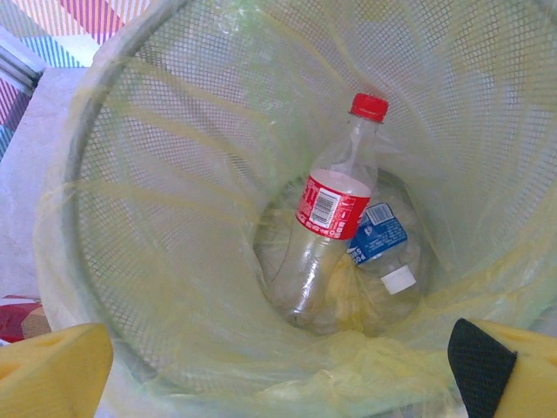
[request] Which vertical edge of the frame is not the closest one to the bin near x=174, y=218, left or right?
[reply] right
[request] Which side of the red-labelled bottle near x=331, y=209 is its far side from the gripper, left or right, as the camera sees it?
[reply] right
